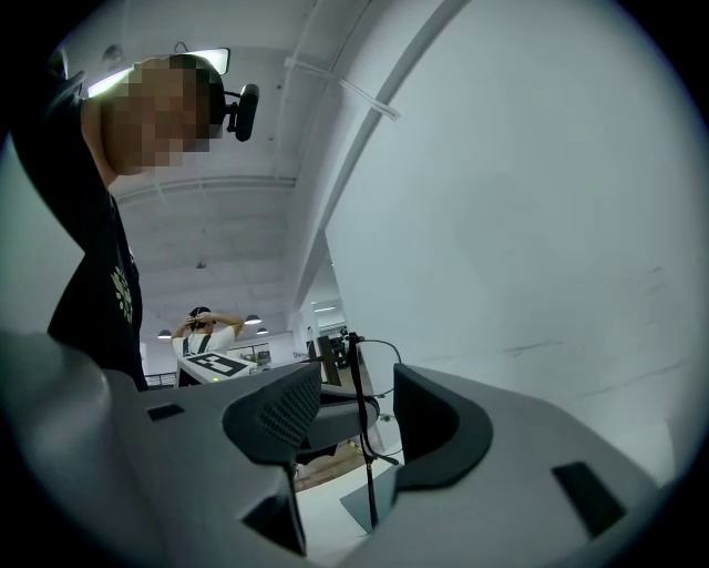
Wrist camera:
How far apart are pixel (240, 179) and pixel (456, 261) in real space, point to point, in m? Answer: ~2.74 metres
Could you estimate how far pixel (448, 162) is from the camera, in m? Answer: ~0.42 metres
Estimate how far from the lens pixel (456, 261) is. Give it in m. Answer: ~0.46 metres
which of pixel (249, 257) and pixel (240, 179) does the camera see from farther away Answer: pixel (249, 257)
If you stretched a string from pixel (256, 311) straight to pixel (249, 257), how long would it be, in m? Answer: ~2.29 metres
Taking 9 metres as the threshold, is pixel (256, 311) beyond it from the camera? (Y/N) Answer: N
